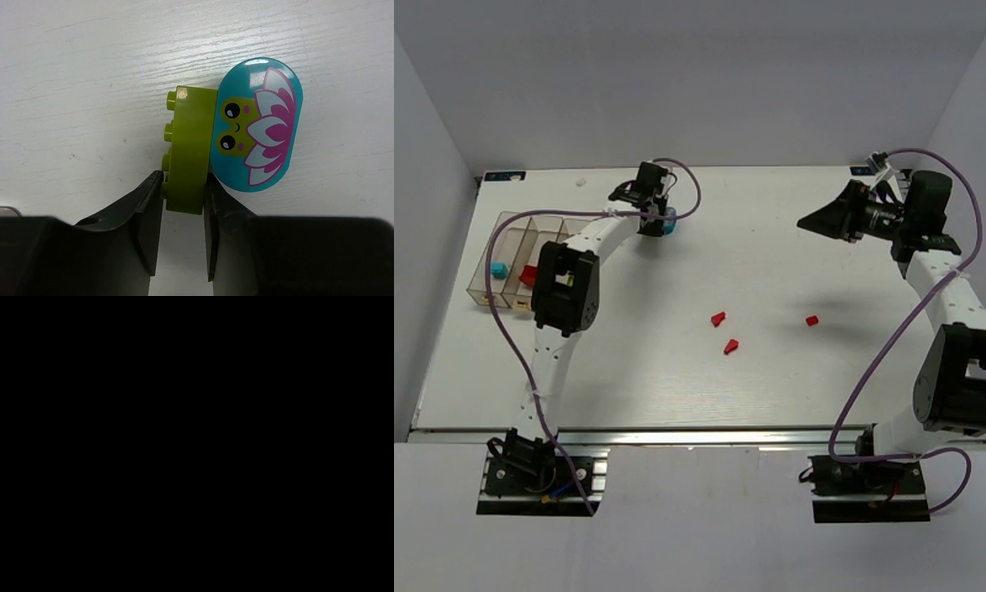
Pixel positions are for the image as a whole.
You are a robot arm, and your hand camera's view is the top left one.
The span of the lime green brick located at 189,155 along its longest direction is 2.5 inches.
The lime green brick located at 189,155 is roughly 0.8 inches across.
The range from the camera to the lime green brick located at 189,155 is 4.6 inches.
